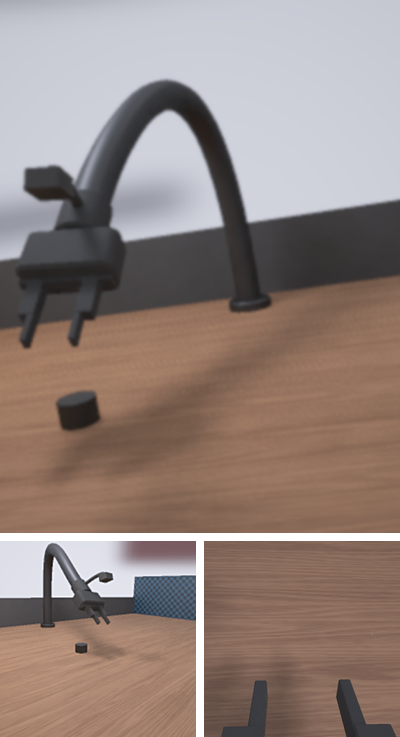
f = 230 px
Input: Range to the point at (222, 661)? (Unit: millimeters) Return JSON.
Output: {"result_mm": 257}
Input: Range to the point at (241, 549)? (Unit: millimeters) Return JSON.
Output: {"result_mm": 311}
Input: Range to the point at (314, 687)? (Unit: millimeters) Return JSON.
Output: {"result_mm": 263}
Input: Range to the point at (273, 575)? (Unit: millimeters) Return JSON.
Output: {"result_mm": 304}
